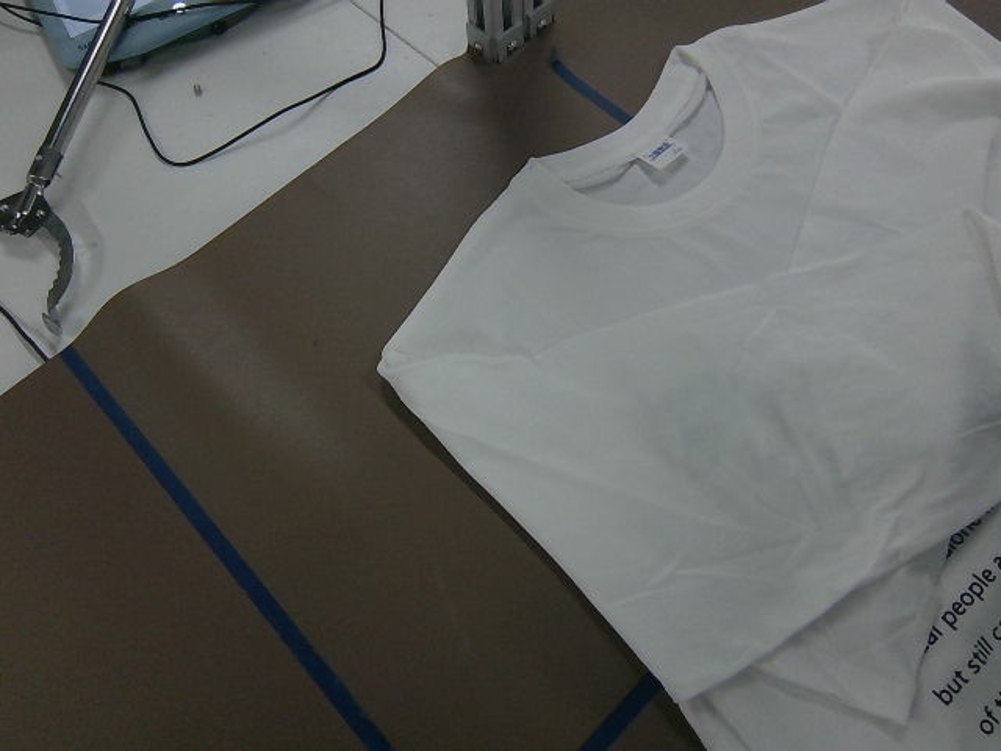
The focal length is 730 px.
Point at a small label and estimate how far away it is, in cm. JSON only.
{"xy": [668, 149], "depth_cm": 52.0}
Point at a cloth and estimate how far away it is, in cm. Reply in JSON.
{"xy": [707, 348], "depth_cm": 45.2}
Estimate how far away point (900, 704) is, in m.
0.361
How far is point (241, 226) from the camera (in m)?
0.510
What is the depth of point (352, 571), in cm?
40.7
